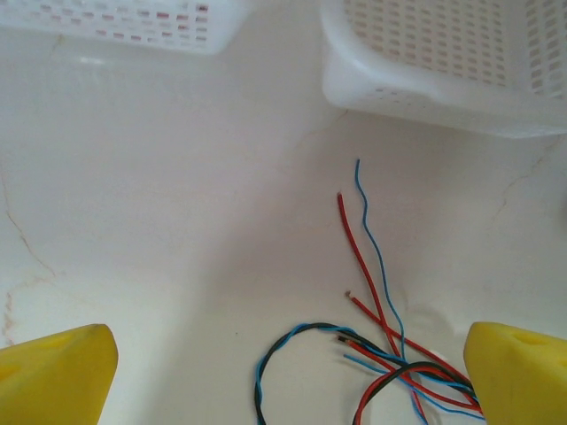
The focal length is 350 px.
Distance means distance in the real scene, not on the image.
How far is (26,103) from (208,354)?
0.662 ft

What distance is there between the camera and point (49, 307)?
8.18 inches

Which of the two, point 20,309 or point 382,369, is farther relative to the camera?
point 382,369

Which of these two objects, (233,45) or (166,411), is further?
(233,45)

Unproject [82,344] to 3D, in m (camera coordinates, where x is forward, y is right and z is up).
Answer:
(0.081, -0.048, -0.031)

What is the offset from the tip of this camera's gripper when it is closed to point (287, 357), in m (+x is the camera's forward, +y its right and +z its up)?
(0.143, 0.001, -0.064)

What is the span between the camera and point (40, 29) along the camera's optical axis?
221 mm

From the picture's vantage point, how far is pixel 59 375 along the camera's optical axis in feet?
0.241

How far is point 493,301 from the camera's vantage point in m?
0.283

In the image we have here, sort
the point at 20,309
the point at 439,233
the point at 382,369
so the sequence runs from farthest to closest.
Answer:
the point at 439,233
the point at 382,369
the point at 20,309

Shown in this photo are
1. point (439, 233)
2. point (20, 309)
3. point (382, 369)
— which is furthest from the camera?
point (439, 233)

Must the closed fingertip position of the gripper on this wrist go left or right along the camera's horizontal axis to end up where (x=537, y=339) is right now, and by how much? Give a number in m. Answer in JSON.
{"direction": "right", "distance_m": 0.056}

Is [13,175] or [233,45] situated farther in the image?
[233,45]

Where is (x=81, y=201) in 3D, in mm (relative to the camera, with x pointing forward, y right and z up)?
(222, -130, 7)

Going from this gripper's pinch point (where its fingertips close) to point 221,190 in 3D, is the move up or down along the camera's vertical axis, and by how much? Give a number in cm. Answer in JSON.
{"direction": "up", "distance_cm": 5.0}

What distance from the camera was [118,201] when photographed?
0.227 metres

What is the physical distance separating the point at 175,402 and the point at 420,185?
0.781 feet

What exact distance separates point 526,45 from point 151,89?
33.4 centimetres

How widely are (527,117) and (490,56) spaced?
16.9cm

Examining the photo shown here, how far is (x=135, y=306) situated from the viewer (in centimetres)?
21.9

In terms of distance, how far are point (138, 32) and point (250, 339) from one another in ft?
0.677

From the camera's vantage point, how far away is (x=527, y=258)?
0.981ft

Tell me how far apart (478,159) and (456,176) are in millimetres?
30

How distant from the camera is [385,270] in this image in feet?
0.868

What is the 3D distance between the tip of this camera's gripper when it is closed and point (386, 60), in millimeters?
143

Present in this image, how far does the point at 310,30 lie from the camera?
0.285m

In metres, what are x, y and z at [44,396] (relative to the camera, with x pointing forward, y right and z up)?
(0.069, -0.048, -0.037)
